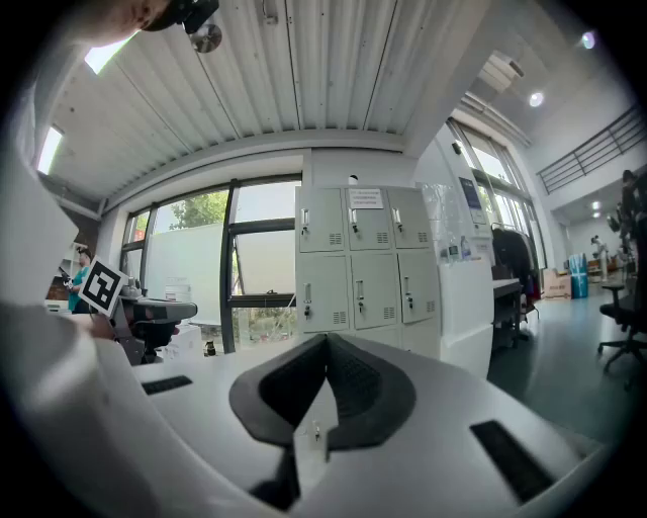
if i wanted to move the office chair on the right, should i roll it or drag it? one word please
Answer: roll
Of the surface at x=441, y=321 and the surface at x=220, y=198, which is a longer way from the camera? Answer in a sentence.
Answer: Seen from the camera, of the surface at x=441, y=321 and the surface at x=220, y=198 the further one is the surface at x=220, y=198.
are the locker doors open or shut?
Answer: all shut
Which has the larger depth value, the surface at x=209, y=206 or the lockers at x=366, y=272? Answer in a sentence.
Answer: Of the surface at x=209, y=206 and the lockers at x=366, y=272, the camera is farther from the surface at x=209, y=206.
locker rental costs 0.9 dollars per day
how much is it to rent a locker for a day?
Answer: 0.9 dollars
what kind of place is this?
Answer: it looks like a bright indoor workspace or lab with big windows and a high ceiling.
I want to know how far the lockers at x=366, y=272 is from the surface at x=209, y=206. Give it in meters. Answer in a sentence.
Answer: As the crow flies, the lockers at x=366, y=272 to the surface at x=209, y=206 is 2.18 metres.
